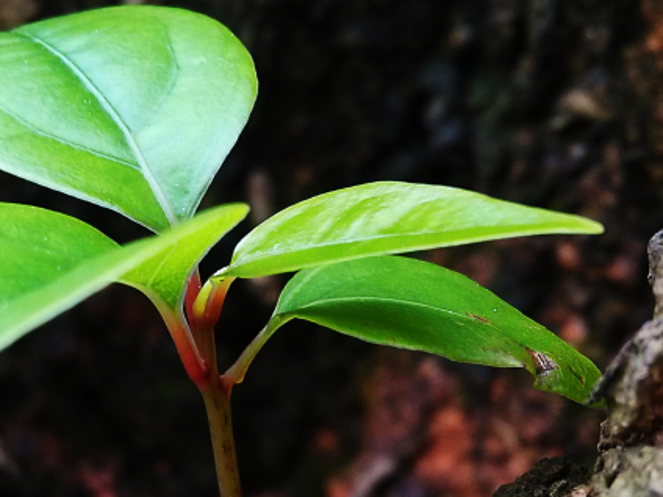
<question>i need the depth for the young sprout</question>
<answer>5.2 in from the camera.</answer>
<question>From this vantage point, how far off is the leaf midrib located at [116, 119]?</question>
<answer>The depth is 6.2 in.</answer>
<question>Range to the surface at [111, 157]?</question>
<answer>That's 6.0 in.</answer>
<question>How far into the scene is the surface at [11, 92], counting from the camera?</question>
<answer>It's 6.2 in away.</answer>
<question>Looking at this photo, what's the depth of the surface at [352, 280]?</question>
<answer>6.2 in from the camera.</answer>
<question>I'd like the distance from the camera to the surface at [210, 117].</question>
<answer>I'd say 6.0 in.</answer>
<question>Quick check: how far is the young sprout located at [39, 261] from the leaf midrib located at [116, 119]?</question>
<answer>Roughly 1.2 in.</answer>
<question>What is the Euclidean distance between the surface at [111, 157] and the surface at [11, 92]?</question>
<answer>Around 0.6 in, point to point.</answer>
